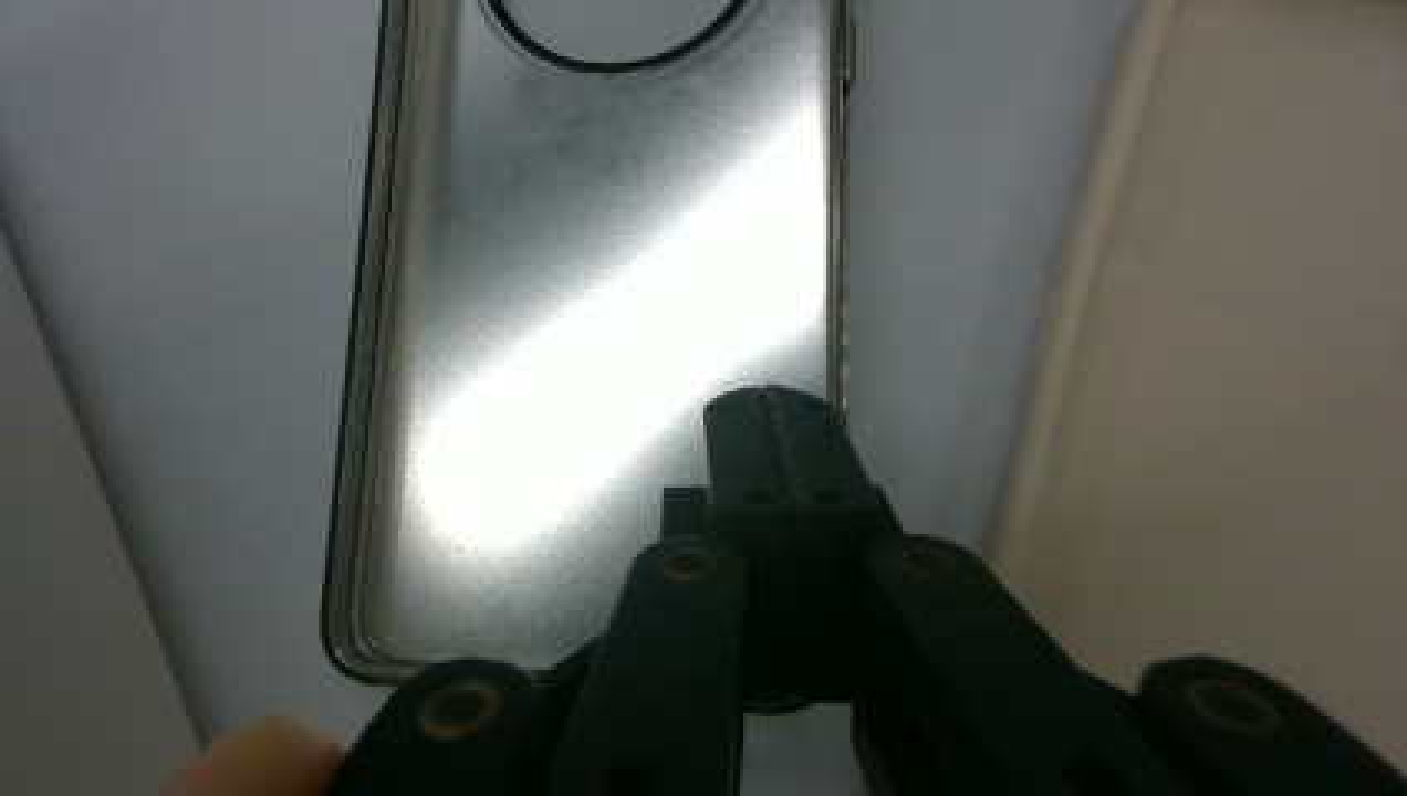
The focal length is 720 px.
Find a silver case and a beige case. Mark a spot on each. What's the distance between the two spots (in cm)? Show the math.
Silver case: at (598, 276), depth ≈ 12.2 cm
Beige case: at (1199, 535), depth ≈ 10.5 cm
Difference in the image plane ≈ 9.9 cm
Depth difference = 12.2 - 10.5 = 1.7 cm
Straight-line distance = √(difference in the image plane² + depth difference²) = √(9.9² + 1.7²) = 10.0 cm
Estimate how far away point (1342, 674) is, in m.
0.100
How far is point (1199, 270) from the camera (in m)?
0.111
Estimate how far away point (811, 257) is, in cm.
11.9
